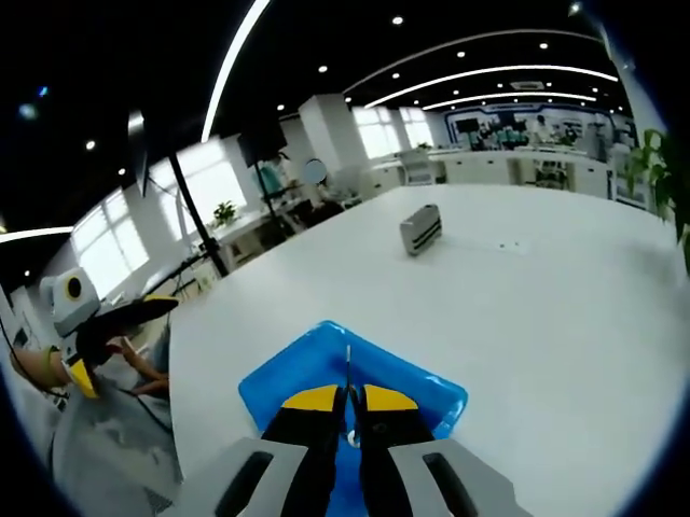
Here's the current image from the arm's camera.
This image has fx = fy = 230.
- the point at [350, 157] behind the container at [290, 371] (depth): 3.591 m
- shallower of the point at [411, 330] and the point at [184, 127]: The point at [411, 330]
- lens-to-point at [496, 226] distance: 0.423 m
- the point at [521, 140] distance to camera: 3.042 m
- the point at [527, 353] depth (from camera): 0.168 m
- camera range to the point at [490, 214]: 0.487 m
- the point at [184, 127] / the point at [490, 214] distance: 4.326 m
